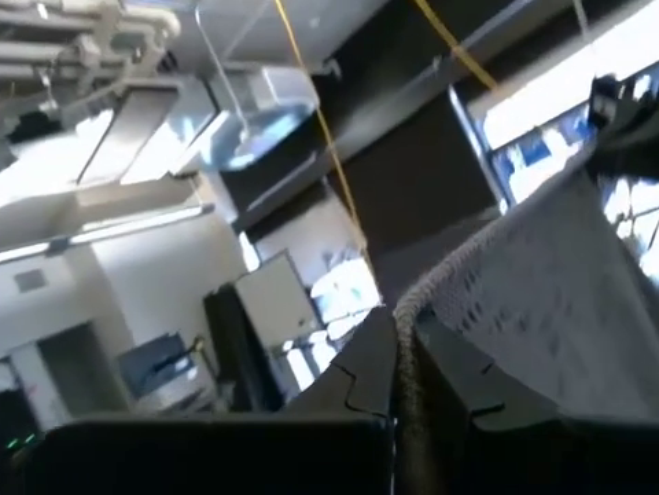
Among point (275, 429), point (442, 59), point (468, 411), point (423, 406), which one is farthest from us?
point (442, 59)

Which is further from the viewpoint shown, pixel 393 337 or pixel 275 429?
pixel 393 337

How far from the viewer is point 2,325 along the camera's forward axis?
11.728ft

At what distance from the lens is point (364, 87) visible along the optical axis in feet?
10.064

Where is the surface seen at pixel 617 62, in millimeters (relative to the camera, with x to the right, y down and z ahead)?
(1489, -957, 2200)

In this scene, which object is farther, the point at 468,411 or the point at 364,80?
the point at 364,80

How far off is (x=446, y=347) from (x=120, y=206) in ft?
14.403

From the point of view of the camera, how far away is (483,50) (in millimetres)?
2559

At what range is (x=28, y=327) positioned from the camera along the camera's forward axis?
363.4cm

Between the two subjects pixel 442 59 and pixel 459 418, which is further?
pixel 442 59

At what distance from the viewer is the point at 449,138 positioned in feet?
9.145

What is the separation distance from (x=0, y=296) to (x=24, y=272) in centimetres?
23.6

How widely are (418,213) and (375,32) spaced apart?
124.0 cm

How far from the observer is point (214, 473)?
0.036 m

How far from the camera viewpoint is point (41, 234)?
3.803 metres

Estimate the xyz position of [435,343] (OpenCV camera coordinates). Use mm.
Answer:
(20, 18, 81)

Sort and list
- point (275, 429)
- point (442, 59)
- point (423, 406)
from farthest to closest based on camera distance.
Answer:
point (442, 59)
point (423, 406)
point (275, 429)

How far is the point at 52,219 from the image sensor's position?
3.841 metres

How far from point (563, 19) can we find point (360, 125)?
1377mm

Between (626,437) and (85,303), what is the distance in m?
4.382

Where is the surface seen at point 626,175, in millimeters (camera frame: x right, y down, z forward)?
(232, -56, 331)

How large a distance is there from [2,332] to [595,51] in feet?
14.668

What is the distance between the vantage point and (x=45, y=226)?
3820 millimetres
